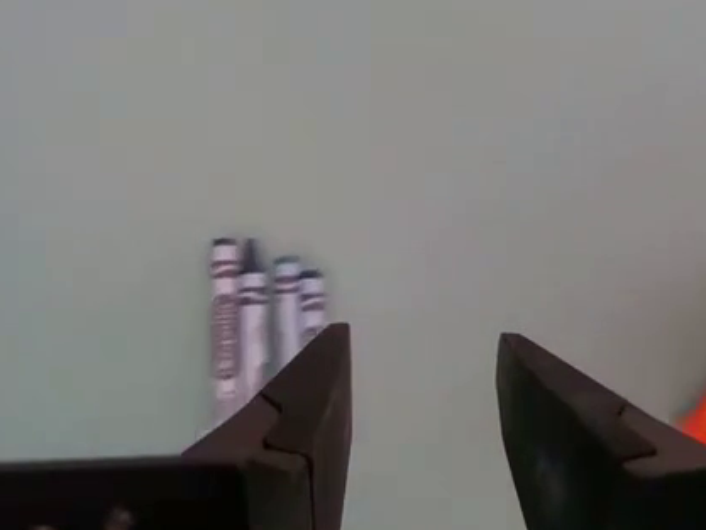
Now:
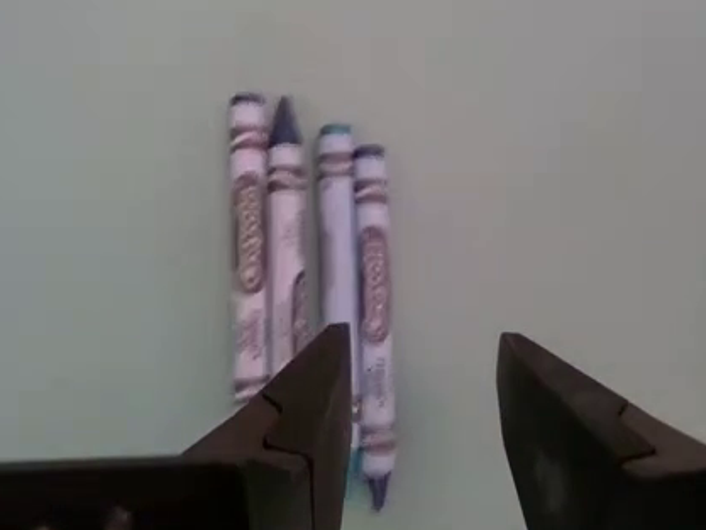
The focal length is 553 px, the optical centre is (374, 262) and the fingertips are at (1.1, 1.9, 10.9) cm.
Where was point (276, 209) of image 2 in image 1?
[246, 318]
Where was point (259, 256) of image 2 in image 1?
[233, 352]
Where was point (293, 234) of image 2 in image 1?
[258, 335]
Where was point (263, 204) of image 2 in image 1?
[235, 315]
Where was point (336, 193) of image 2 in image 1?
[286, 305]
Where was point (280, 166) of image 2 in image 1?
[249, 288]
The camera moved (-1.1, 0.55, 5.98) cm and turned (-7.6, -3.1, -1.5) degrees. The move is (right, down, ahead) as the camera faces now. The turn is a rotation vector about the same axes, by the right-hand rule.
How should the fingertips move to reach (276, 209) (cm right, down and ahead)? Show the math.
Same point in image 1: (246, 318)
Lens distortion: small
Corrected for the turn = (246, 318) rotated by (7.6, 3.1, 1.5) degrees = (277, 241)
Disparity in y = 241 - 209 = 32 px
Pixels from centre = 241 - 262 = -21 px
Depth = (focal length * move down - pixels from centre * move ahead) / disparity = (553 * 0.55 - (-21) * 5.98) / 32 = (304.15 - (-125.58)) / 32 = 429.73 / 32 = 13.4 cm
Right of the camera = (x - centre x) * depth / focal length = (276 - 374) * 13.4 / 553 = -2.4 cm
Down from the camera = (y - centre y) * depth / focal length = (209 - 262) * 13.4 / 553 = -1.3 cm
From the fingertips = (right, down, depth) - fingertips = (-2.4, -1.3, 13.4) - (1.1, 1.9, 10.9) = (-3.5, -3.2, 2.5) cm
Is that point where the fingertips would close? no
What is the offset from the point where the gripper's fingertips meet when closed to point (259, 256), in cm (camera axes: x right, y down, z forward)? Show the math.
Same point in image 1: (233, 352)
Lens distortion: small
Corrected for the turn = (233, 352) rotated by (7.6, 3.1, 1.5) degrees = (265, 274)
Disparity in y = 274 - 256 = 18 px
Pixels from centre = 274 - 262 = 12 px
Depth = (focal length * move down - pixels from centre * move ahead) / disparity = (553 * 0.55 - 12 * 5.98) / 18 = (304.15 - 71.76) / 18 = 232.39 / 18 = 12.9 cm
Right of the camera = (x - centre x) * depth / focal length = (259 - 374) * 12.9 / 553 = -2.7 cm
Down from the camera = (y - centre y) * depth / focal length = (256 - 262) * 12.9 / 553 = -0.1 cm
From the fingertips = (right, down, depth) - fingertips = (-2.7, -0.1, 12.9) - (1.1, 1.9, 10.9) = (-3.8, -2.0, 2.0) cm
Is that point where the fingertips would close? no
